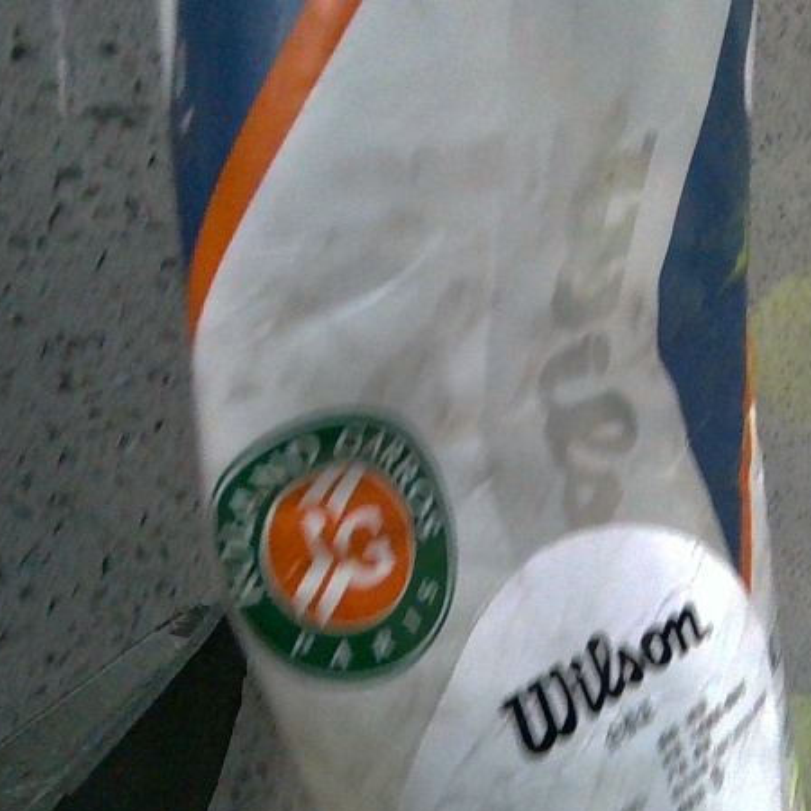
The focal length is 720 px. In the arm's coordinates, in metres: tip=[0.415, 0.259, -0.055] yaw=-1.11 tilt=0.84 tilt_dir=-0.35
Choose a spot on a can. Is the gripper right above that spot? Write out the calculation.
Can: at (496, 453)
Where the gripper would land: (534, 602)
Error right in the image ≈ -0.019 m
Error up in the image ≈ 0.021 m
Image right, in the arm's axes = (cos(yaw), sin(yaw)) = (cos(-1.11), sin(-1.11)) = (0.445, -0.896)
Image up, in the arm's axes = (-sin(yaw), cos(yaw)) = (0.896, 0.445)
Move = error right × image right + error up × image up = -0.019 × (0.445, -0.896) + 0.021 × (0.896, 0.445) = (0.010, 0.026) m
New position = tip + move = (0.415, 0.259) + (0.010, 0.026) = (0.425, 0.285) m
Length of the move = √(0.010² + 0.026²) = 0.028 m
Lined up (within 0.02 m)? 0.028 ≥ 0.02, so no
